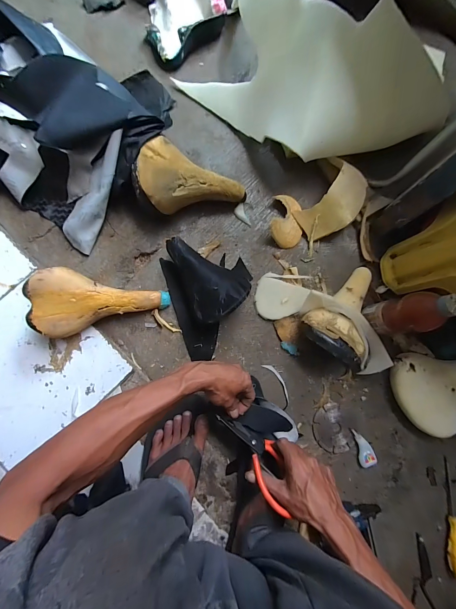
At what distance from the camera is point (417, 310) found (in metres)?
0.450

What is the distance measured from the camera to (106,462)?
32.5 cm

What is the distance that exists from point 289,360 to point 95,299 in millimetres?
425

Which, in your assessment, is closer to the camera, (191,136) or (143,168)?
(143,168)

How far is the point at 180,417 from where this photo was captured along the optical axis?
21.58 inches

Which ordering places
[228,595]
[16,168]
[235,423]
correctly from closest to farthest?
[228,595] < [235,423] < [16,168]

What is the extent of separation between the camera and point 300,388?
0.595m

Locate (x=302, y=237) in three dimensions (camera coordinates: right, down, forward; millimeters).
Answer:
(174, -157, 639)

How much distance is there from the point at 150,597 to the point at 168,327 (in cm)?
44.9

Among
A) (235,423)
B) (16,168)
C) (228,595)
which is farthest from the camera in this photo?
(16,168)

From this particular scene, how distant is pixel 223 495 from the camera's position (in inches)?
21.82

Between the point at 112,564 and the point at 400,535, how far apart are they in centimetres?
66.0

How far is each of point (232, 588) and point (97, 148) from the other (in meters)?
0.760

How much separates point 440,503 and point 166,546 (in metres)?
0.662

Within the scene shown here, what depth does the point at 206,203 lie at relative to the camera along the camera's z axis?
0.637 metres

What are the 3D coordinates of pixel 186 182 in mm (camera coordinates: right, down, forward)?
(-85, -252, 561)

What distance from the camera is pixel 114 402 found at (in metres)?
0.353

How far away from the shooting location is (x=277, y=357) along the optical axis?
59.8 cm

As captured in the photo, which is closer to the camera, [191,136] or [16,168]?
[16,168]

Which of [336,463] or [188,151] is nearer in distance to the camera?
[336,463]

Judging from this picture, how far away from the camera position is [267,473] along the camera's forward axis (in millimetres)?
460

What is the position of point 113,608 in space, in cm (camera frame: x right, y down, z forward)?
(-6.4, 17.0, 15.3)

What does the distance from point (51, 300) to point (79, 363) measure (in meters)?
0.144
